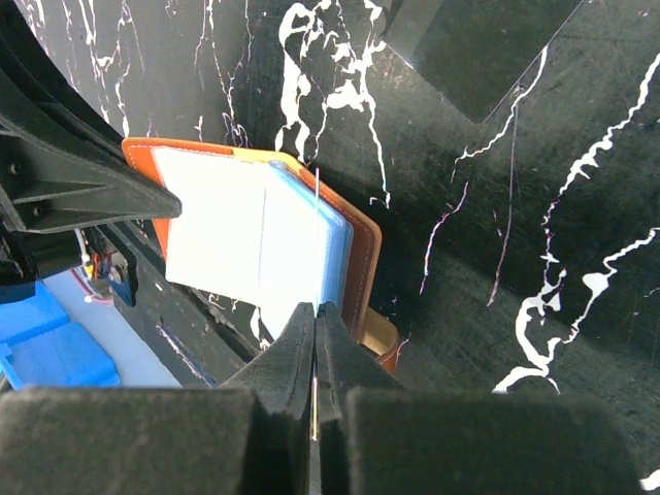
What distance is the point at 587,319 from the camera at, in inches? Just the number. 5.8
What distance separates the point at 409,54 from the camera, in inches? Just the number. 6.1
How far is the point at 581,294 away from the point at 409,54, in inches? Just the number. 3.9
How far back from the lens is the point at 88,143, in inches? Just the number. 8.6
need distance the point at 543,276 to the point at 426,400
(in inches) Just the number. 5.3
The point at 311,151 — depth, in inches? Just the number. 8.1
